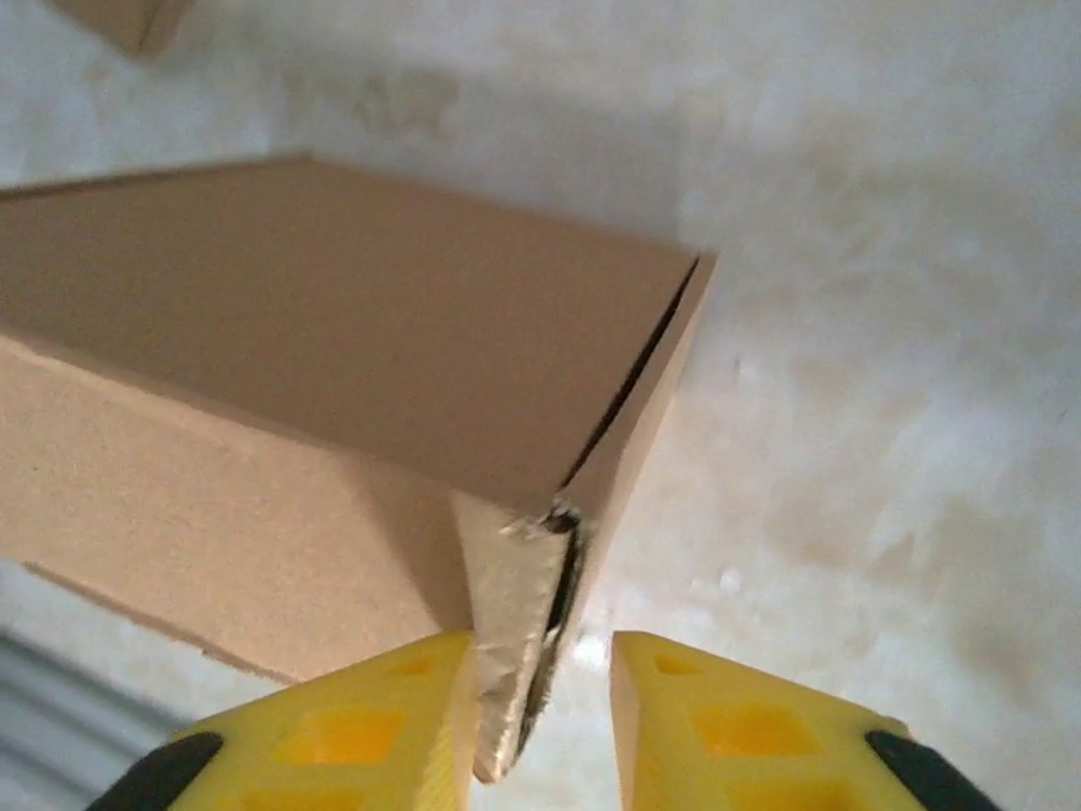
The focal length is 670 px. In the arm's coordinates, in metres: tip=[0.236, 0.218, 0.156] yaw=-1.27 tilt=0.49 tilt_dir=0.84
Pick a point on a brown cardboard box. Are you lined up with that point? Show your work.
Brown cardboard box: pixel (301, 384)
Going straight down, the gripper lands at: (545, 663)
Gap right in the image ≈ -0.036 m
Gap up in the image ≈ 0.039 m
Image right, in the arm's axes = (cos(yaw), sin(yaw)) = (cos(-1.27), sin(-1.27)) = (0.296, -0.955)
Image up, in the arm's axes = (-sin(yaw), cos(yaw)) = (0.955, 0.296)
Move = gap right · image right + gap up · image up = -0.036 · (0.296, -0.955) + 0.039 · (0.955, 0.296) = (0.027, 0.046) m
Target = tip + move = (0.236, 0.218) + (0.027, 0.046) = (0.263, 0.264) m
Distance to move = √(0.027² + 0.046²) = 0.053 m
Lined up (within 0.02 m)? 0.053 ≥ 0.02, so no
